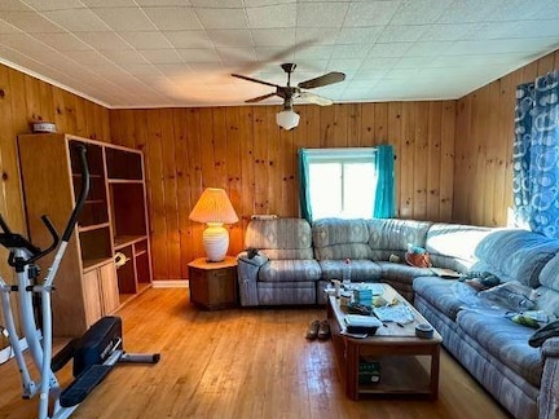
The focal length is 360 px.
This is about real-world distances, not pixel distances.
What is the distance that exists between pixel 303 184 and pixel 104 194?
237cm

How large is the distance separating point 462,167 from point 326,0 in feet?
10.6

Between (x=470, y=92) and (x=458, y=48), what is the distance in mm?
1637

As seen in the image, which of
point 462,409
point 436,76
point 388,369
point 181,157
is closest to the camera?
point 462,409

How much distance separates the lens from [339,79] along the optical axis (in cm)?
286

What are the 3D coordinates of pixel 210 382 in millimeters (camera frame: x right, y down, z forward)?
(-487, 1225, 2474)

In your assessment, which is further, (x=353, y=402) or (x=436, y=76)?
(x=436, y=76)

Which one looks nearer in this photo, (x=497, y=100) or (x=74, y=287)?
(x=74, y=287)

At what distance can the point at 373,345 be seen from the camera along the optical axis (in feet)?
7.19

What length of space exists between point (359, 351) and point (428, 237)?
240 cm

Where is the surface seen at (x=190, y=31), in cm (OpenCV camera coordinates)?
(-61, -121, 253)

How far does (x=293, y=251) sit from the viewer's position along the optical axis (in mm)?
4485

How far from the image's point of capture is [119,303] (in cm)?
408

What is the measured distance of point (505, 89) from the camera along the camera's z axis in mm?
3749

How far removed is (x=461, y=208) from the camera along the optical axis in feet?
15.2

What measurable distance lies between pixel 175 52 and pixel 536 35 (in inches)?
108

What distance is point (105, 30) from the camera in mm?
2502

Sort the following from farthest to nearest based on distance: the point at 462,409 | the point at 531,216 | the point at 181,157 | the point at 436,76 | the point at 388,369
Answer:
1. the point at 181,157
2. the point at 436,76
3. the point at 531,216
4. the point at 388,369
5. the point at 462,409

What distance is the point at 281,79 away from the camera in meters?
3.69

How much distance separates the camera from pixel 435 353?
2.18 meters

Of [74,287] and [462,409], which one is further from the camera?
[74,287]

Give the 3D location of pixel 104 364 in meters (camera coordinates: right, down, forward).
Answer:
(-1.26, 1.11, 2.52)

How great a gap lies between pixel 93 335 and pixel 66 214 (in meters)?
1.24
